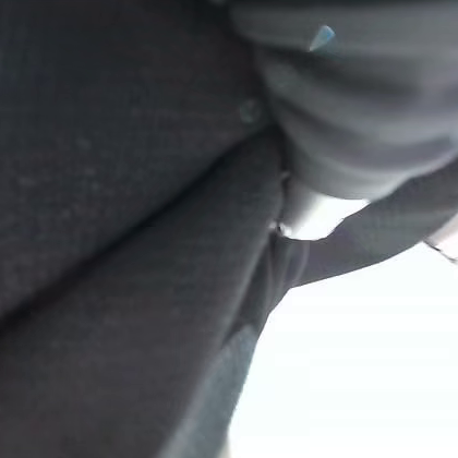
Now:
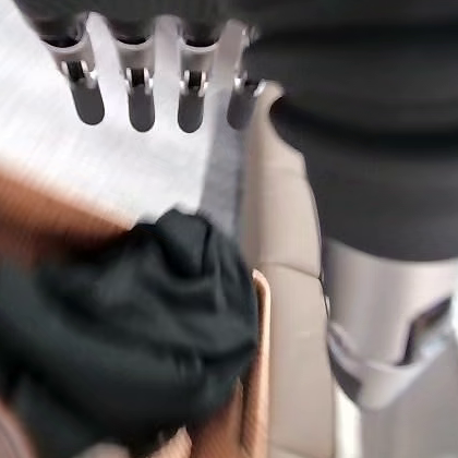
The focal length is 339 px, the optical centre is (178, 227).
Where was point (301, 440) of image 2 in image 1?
out of view
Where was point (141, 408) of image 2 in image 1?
out of view
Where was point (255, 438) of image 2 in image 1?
out of view
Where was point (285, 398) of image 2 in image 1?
out of view
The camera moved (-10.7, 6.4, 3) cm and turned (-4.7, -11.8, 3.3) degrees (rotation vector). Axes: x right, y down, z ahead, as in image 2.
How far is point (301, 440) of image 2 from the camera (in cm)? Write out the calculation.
Same point in image 1: out of view, so can't triangulate
Estimated depth ~ 34.4 cm
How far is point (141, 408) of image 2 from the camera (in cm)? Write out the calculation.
Same point in image 1: out of view, so can't triangulate
Estimated depth ~ 30.1 cm
